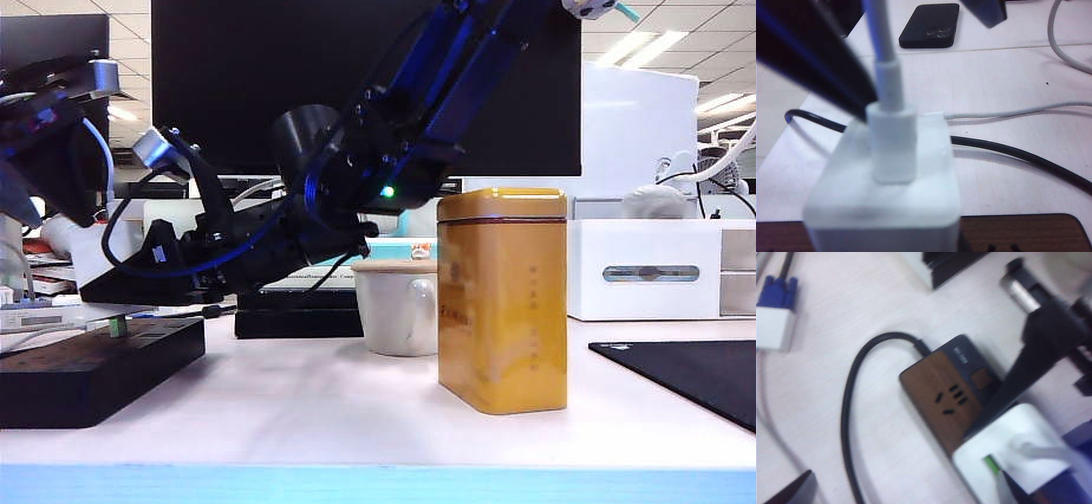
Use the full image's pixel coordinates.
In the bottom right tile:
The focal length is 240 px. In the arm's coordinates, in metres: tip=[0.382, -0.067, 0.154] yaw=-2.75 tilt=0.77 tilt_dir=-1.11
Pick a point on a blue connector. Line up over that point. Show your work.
Blue connector: at (777, 294)
Spot straight below the gripper: (926, 456)
Error right in the picture ≈ -0.147 m
Error up in the picture ≈ 0.148 m
Picture right, in the arm's axes = (cos(yaw), sin(yaw)) = (cos(-2.75), sin(-2.75)) = (-0.924, -0.382)
Picture up, in the arm's axes = (-sin(yaw), cos(yaw)) = (0.382, -0.924)
Move = error right * picture right + error up * picture up = -0.147 * (-0.924, -0.382) + 0.148 * (0.382, -0.924) = (0.192, -0.081) m
Target = tip + move = (0.382, -0.067) + (0.192, -0.081) = (0.574, -0.148) m
Length of the move = sqrt(0.192^2 + (-0.081)^2) = 0.208 m
Lined up already (within 0.02 m)? 0.208 >= 0.02, so no
